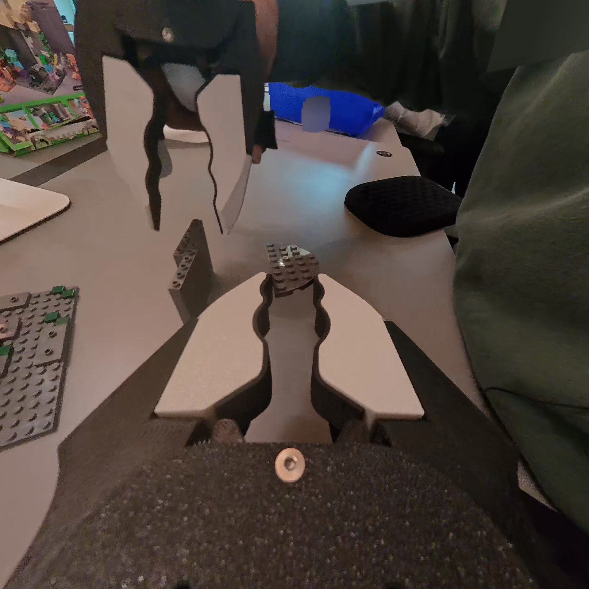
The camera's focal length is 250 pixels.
Find the distance between the green sleeve seen at (526, 255) and the surface at (505, 452).
a. 14 centimeters b. 9 centimeters c. 6 centimeters
a

Looking at this photo, is the green sleeve seen at (526, 255) or the blue bin seen at (350, 113) farther from where the picture was taken?
a. the blue bin b. the green sleeve
a

Tell me if the surface at (561, 360) is beyond 30 centimeters from the camera.
a. Yes b. No
b

Estimate depth: the dark grey half-round studded plate seen at (291, 267).
a. 45 centimeters b. 77 centimeters c. 15 centimeters d. 26 centimeters
c

I want the one farther from the camera, the surface at (26, 186) or the surface at (542, 412).
a. the surface at (26, 186) b. the surface at (542, 412)
a

